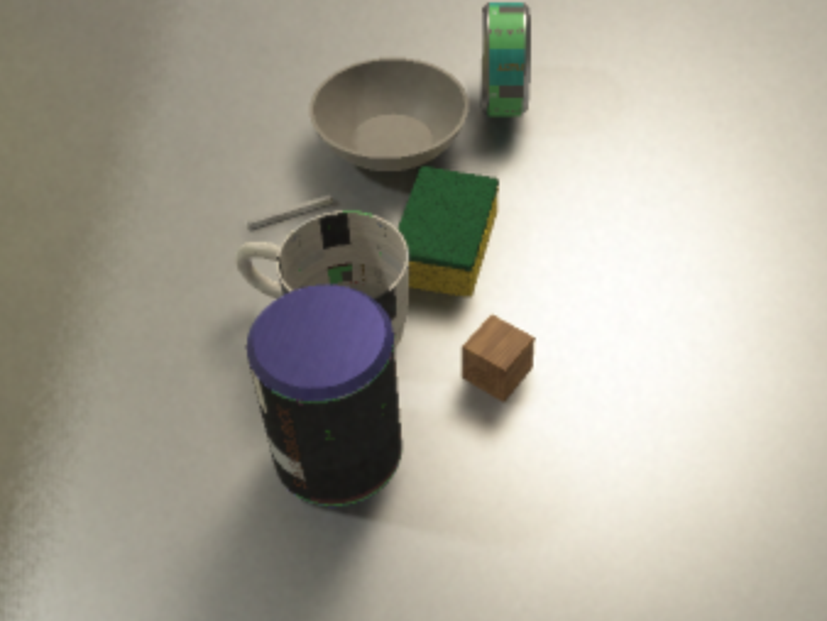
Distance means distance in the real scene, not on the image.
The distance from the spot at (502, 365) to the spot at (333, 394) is 5.3 inches.
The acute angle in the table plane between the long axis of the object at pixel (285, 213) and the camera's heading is 69 deg.
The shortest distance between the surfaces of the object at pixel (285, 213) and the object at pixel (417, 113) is 1.1 inches.
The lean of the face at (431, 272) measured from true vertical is 2 deg.
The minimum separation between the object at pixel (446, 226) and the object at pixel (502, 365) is 1.6 inches.
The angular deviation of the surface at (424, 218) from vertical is 90 deg.
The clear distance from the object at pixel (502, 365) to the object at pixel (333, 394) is 2.0 inches.
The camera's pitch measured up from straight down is 40 deg.
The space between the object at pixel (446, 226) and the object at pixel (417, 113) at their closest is 0.4 inches.
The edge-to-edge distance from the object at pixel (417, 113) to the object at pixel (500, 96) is 0.4 inches.
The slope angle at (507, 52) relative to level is 47 deg.
